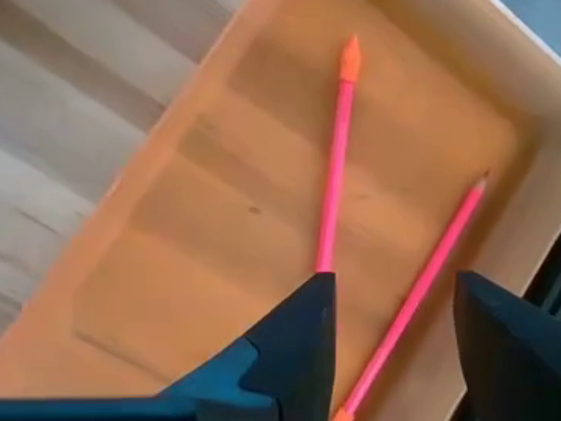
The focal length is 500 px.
left or right the smooth orange bin at x=221, y=190: left
the smooth orange bin at x=221, y=190 distance from lens: 26.9 centimetres
